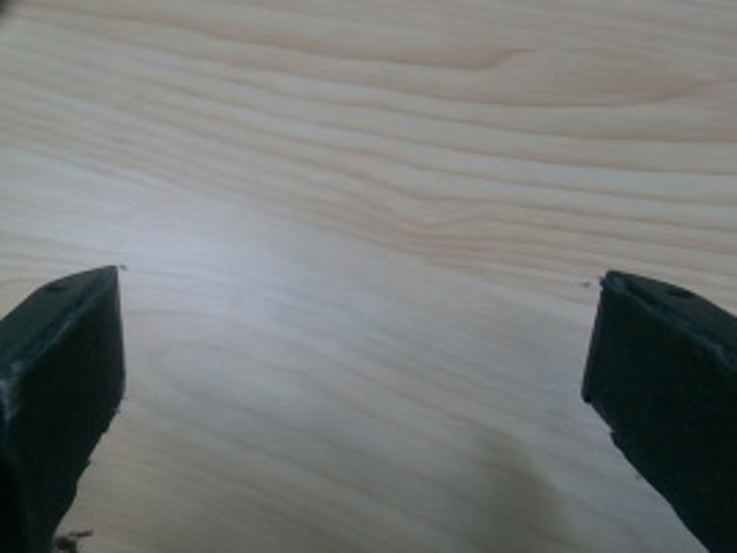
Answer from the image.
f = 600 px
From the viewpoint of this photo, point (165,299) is 5.5 inches away.
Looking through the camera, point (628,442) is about 3.6 inches away.
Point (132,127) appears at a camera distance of 6.9 inches.
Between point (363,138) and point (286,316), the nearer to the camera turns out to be point (286,316).
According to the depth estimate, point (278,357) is 5.2 inches from the camera.
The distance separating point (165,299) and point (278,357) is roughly 1.3 inches.
